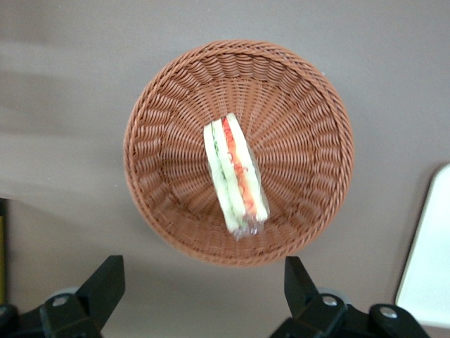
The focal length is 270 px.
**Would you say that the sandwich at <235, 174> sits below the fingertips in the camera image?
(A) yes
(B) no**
(B) no

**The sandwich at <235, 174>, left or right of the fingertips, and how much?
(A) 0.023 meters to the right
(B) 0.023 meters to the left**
(A) 0.023 meters to the right

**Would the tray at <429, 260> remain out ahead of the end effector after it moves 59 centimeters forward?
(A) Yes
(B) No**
(B) No

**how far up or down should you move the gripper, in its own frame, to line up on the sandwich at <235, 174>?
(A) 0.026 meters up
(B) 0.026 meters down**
(A) 0.026 meters up

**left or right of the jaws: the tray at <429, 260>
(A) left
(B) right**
(B) right

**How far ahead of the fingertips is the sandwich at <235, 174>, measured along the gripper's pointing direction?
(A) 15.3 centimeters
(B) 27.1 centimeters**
(A) 15.3 centimeters

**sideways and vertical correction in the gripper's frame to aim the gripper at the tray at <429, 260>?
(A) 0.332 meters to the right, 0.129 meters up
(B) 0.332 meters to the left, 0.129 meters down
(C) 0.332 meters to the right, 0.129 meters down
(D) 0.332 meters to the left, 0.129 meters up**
(C) 0.332 meters to the right, 0.129 meters down

